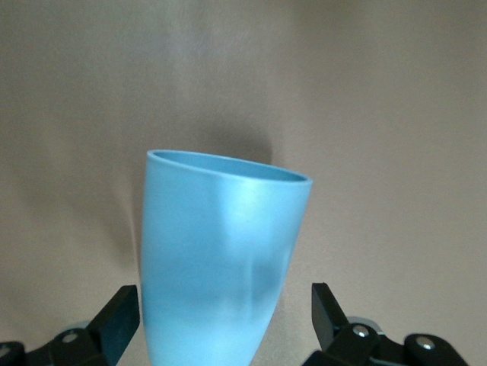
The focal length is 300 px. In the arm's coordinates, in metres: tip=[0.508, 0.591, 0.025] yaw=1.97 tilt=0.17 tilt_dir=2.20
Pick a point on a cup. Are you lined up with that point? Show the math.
Cup: pixel (222, 216)
Where the gripper would land: (226, 291)
Gap right in the image ≈ -0.006 m
Gap up in the image ≈ 0.051 m
Image right, in the arm's axes = (cos(yaw), sin(yaw)) = (cos(1.97), sin(1.97)) = (-0.389, 0.921)
Image up, in the arm's axes = (-sin(yaw), cos(yaw)) = (-0.921, -0.389)
Move = gap right × image right + gap up × image up = -0.006 × (-0.389, 0.921) + 0.051 × (-0.921, -0.389) = (-0.045, -0.025) m
Goal = tip + move = (0.508, 0.591) + (-0.045, -0.025) = (0.463, 0.566) m
Distance to move = √((-0.045)² + (-0.025)²) = 0.051 m
Lined up (within 0.02 m)? 0.051 ≥ 0.02, so no
